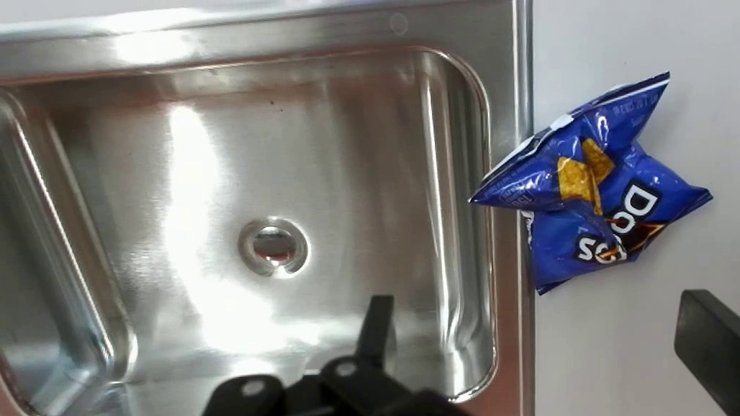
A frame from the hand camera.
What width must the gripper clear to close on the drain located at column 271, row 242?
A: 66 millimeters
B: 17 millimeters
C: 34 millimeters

A

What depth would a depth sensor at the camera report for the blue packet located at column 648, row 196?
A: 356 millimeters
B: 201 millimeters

A

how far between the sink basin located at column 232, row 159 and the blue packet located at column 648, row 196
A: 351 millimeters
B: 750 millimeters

A

